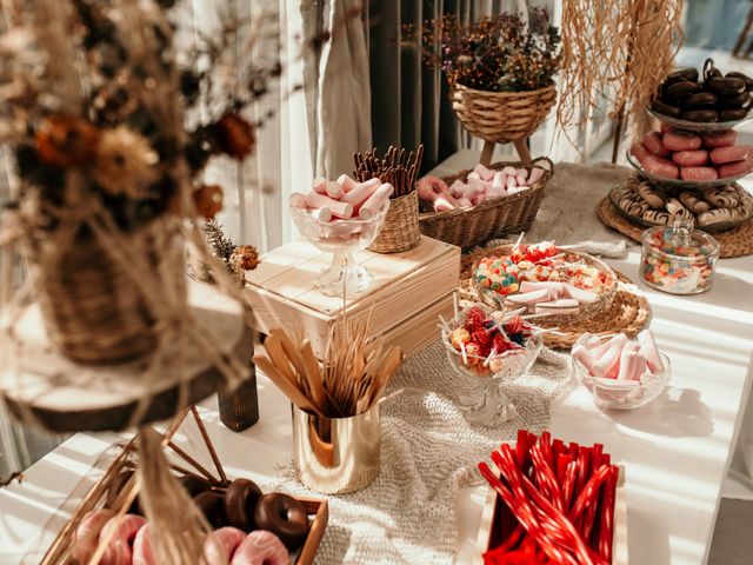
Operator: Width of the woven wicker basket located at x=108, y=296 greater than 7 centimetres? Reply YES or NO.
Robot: YES.
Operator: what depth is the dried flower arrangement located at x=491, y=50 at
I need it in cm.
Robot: It's 261.2 centimetres away.
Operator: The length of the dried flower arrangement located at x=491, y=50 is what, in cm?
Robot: I'd guess 33.7 centimetres.
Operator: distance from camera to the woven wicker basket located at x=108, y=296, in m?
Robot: About 1.285 metres.
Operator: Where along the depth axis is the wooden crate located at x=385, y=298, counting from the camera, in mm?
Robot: About 2022 millimetres.
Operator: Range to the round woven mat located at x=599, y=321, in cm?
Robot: About 221.2 centimetres.
